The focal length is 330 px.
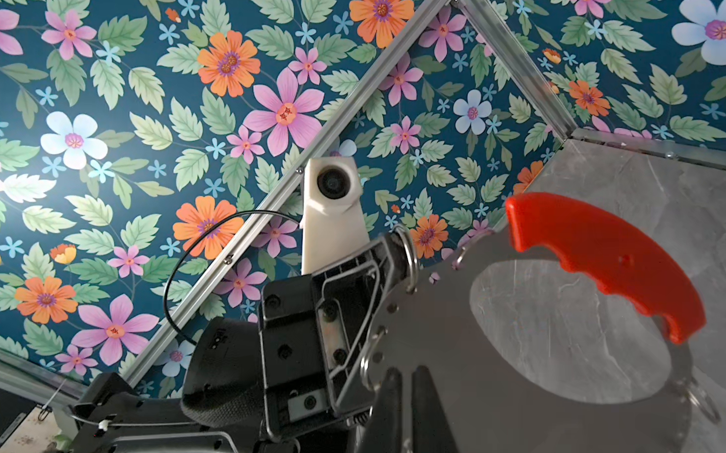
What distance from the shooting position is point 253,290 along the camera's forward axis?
0.75m

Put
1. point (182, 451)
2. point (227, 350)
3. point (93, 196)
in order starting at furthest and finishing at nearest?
point (93, 196)
point (182, 451)
point (227, 350)

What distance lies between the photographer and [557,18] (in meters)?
0.46

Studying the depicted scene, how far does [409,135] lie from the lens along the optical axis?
67.5cm

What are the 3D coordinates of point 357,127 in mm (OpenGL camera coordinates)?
(-6, 188, -656)

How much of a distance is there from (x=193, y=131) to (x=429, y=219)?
1.619ft

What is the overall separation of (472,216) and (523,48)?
1.157ft

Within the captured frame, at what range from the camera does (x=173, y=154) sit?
0.63 metres

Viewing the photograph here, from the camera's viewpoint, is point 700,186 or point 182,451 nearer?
point 182,451

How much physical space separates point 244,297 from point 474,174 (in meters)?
0.56

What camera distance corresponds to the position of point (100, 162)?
2.056 ft

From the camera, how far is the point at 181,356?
774mm

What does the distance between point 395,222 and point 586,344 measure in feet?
1.36

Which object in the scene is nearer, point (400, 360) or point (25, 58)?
point (400, 360)

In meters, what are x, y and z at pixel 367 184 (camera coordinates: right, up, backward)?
(0.015, 0.087, -0.702)

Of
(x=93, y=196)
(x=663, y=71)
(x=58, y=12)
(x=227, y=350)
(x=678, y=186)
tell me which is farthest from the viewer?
(x=93, y=196)

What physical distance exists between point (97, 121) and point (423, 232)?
0.63 m

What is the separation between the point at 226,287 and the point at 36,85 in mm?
432

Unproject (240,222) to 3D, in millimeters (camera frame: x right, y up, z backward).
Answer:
(-233, 11, -692)

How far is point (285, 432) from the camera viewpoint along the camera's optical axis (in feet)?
0.59

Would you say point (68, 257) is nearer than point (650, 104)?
No

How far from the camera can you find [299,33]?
1.921 ft

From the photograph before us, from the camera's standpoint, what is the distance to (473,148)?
702mm
